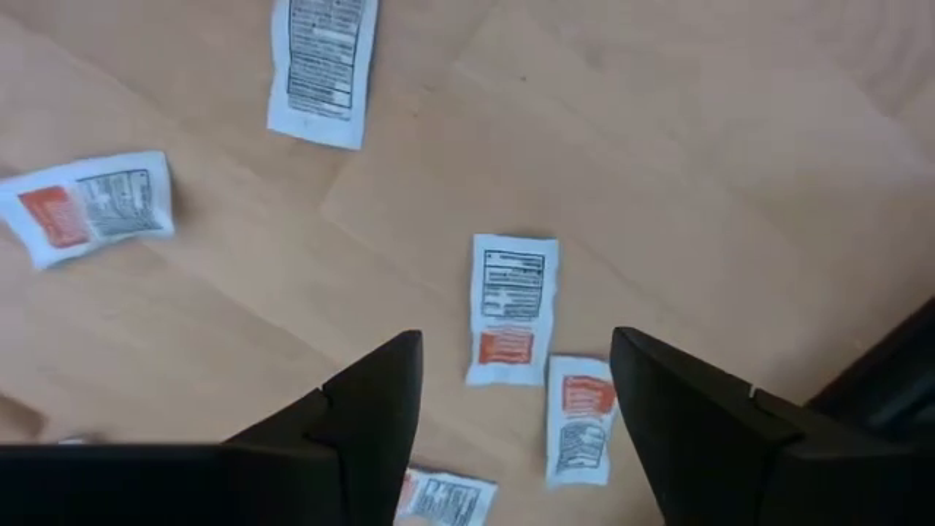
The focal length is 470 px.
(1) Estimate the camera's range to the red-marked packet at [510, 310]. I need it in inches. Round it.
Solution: 7 inches
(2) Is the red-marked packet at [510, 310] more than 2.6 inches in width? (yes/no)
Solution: no
